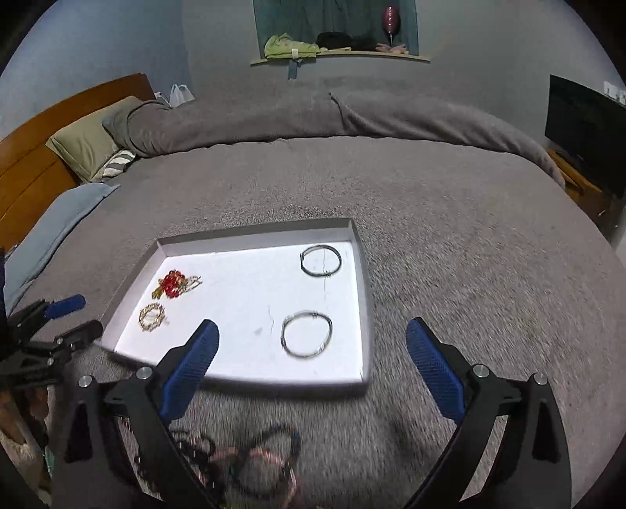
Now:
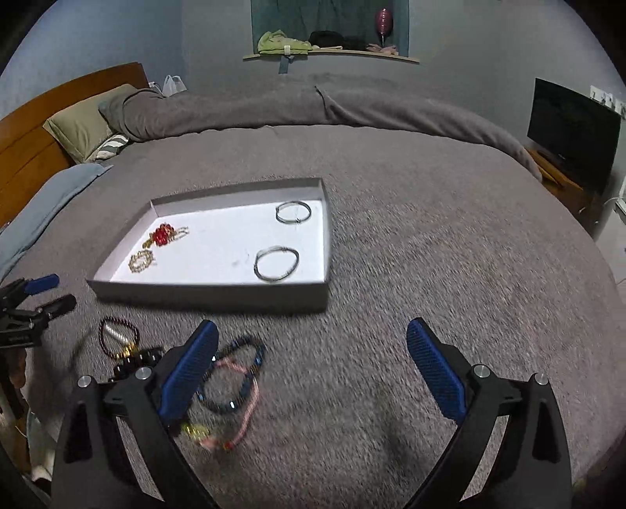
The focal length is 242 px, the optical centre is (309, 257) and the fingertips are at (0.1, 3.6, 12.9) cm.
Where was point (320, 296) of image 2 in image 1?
[360, 388]
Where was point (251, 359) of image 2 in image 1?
[286, 449]
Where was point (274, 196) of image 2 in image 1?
[297, 238]
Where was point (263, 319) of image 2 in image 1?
[296, 405]
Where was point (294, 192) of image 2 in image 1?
[320, 233]
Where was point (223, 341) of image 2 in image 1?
[254, 429]
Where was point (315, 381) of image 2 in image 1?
[354, 473]
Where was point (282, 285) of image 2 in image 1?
[319, 382]
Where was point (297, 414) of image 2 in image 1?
[336, 500]
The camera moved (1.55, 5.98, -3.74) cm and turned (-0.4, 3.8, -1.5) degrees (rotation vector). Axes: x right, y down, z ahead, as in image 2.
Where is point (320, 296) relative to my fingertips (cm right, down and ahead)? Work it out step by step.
Match in image 1: (360, 388)
Lens distortion: too large to triangulate
Estimated depth ~ 18.6 cm
Right of the camera = (x - centre x) * depth / focal length = (320 - 309) * 18.6 / 242 = 0.8 cm
Down from the camera = (y - centre y) * depth / focal length = (296 - 257) * 18.6 / 242 = 3.0 cm
From the fingertips = (right, down, depth) - fingertips = (0.8, 3.0, 18.6) - (0.1, 3.6, 12.9) = (0.7, -0.6, 5.7) cm
If I closed now, would that point be between the fingertips? no
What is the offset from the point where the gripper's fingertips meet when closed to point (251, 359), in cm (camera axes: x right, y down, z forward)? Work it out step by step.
Match in image 1: (286, 449)
Lens distortion: too large to triangulate
Estimated depth ~ 17.0 cm
Right of the camera ~ -4.5 cm
Down from the camera ~ 7.8 cm
From the fingertips = (right, down, depth) - fingertips = (-4.5, 7.8, 17.0) - (0.1, 3.6, 12.9) = (-4.6, 4.2, 4.1) cm
If I closed now, would that point be between the fingertips? no
